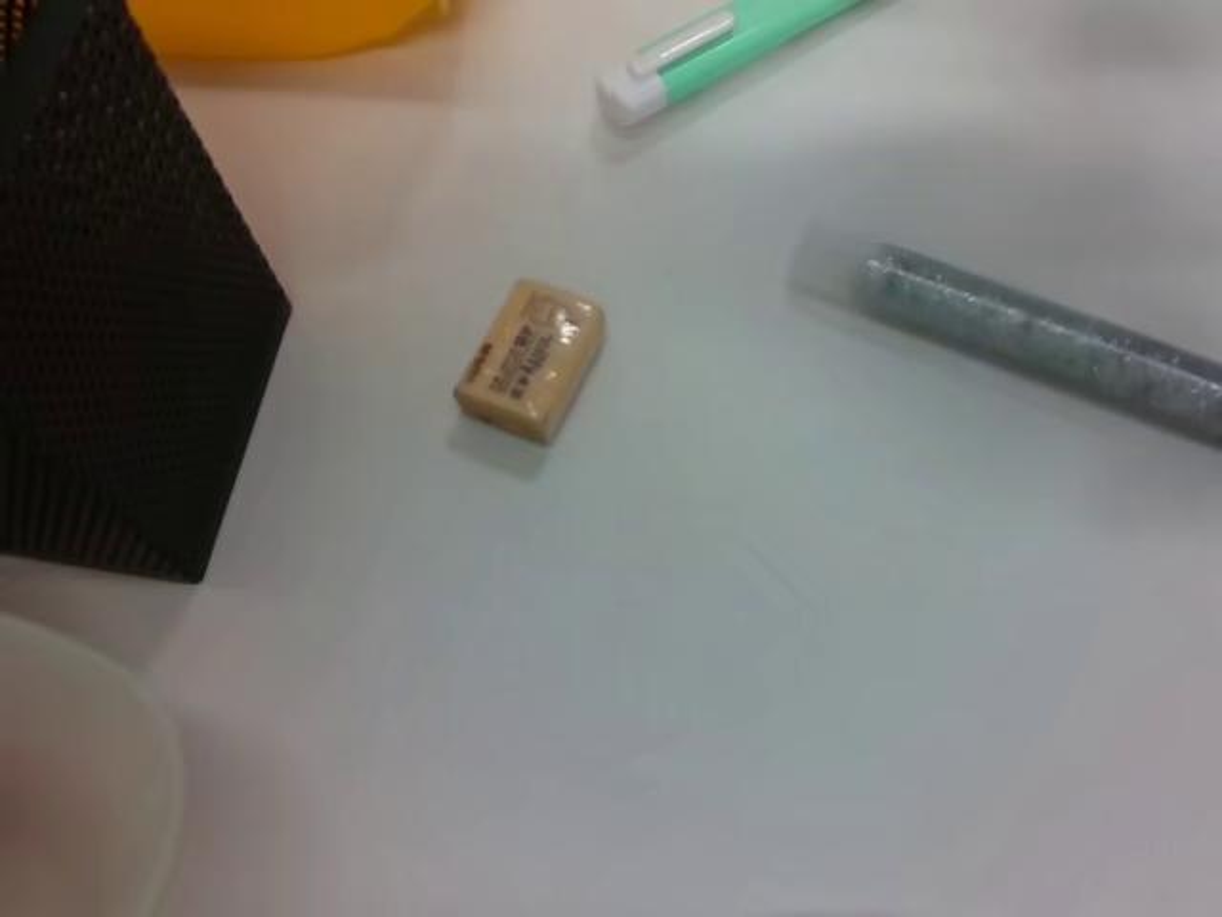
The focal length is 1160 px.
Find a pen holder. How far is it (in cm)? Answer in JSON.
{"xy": [142, 300], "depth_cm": 20.9}
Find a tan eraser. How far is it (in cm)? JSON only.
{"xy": [524, 377], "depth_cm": 25.3}
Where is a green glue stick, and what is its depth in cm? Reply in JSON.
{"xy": [728, 39], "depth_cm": 29.0}
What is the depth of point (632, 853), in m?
0.222
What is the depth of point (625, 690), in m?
0.235
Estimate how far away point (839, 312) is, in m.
0.269
